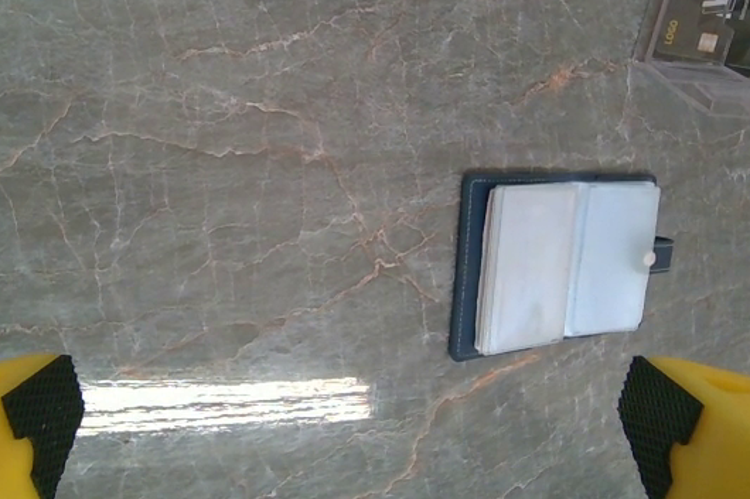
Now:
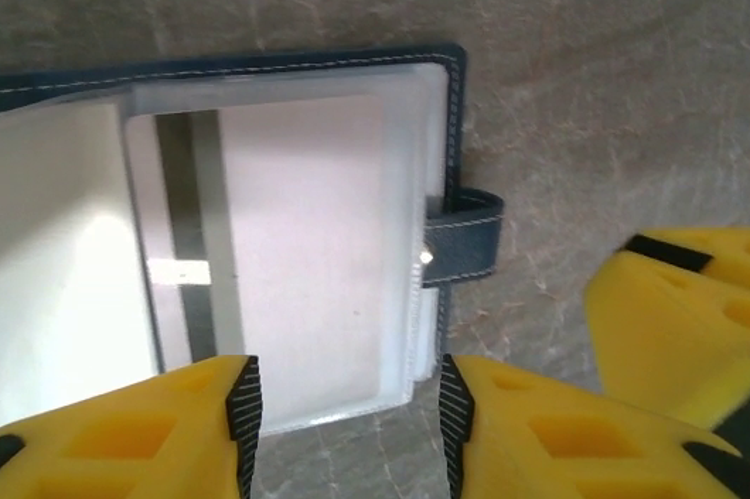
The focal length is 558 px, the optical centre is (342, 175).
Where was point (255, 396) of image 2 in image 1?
on the gripper
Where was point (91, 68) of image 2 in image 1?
[484, 184]
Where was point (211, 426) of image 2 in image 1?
on the gripper
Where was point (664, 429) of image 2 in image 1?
on the gripper
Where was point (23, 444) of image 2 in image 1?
on the gripper
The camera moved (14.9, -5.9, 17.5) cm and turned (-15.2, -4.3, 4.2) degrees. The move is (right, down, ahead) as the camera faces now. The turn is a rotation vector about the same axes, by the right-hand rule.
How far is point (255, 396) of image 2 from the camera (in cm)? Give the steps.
Same point in image 1: it moves with the camera, so can't triangulate
Estimated depth: about 9.0 cm
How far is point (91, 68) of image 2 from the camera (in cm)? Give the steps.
Same point in image 1: (484, 184)
Lens distortion: small
Corrected for the turn = (484, 184) rotated by (15.2, 4.3, -4.2) degrees = (530, 19)
Disparity in x = 530 - 91 = 439 px
Pixels from centre = 530 - 342 = 188 px
Depth = (focal length * move right - pixels from centre * move ahead) / disparity = (558 * 14.9 - 188 * 17.5) / 439 = (8314.2 - 3290) / 439 = 5024.2 / 439 = 11.4 cm
